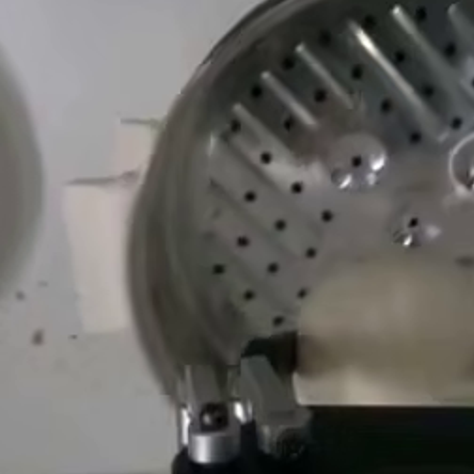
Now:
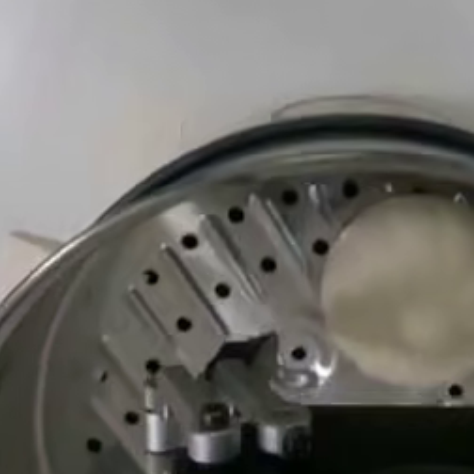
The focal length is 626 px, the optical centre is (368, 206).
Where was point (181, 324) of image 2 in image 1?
[264, 157]
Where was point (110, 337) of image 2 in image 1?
[213, 179]
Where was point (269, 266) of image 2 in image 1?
[320, 94]
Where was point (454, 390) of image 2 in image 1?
out of view
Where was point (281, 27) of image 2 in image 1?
out of view
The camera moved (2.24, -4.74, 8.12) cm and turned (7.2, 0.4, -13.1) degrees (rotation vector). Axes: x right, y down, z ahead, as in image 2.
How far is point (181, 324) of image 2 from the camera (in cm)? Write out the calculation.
Same point in image 1: (264, 157)
Lens distortion: small
Without the rotation = (264, 157) rotated by (-7.2, -0.4, 13.1) degrees = (265, 212)
Disparity in y = 212 − 324 = -112 px
Pixels from centre = 212 − 206 = 6 px
Depth = (focal length × move down − pixels from centre × move ahead) ÷ disparity = (626 × (-4.74) − 6 × 8.12) ÷ (-112) = (-2967.24 − 48.72) ÷ (-112) = -3015.96 ÷ (-112) = 26.9 cm
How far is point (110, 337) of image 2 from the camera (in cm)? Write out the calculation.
Same point in image 1: (213, 179)
Lens distortion: small
Without the rotation = (213, 179) rotated by (-7.2, -0.4, 13.1) degrees = (210, 222)
Disparity in y = 222 − 337 = -115 px
Pixels from centre = 222 − 206 = 16 px
Depth = (focal length × move down − pixels from centre × move ahead) ÷ disparity = (626 × (-4.74) − 16 × 8.12) ÷ (-115) = (-2967.24 − 129.92) ÷ (-115) = -3097.16 ÷ (-115) = 26.9 cm
